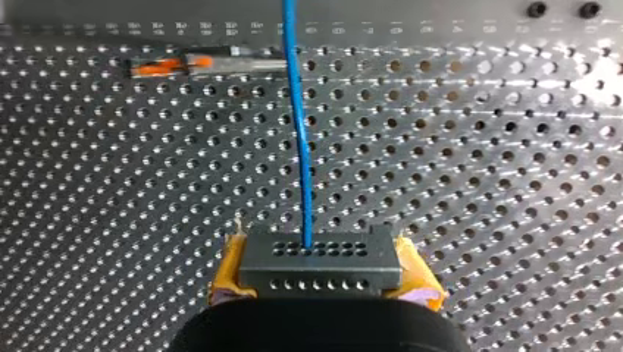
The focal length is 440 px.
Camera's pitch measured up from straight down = 20 degrees
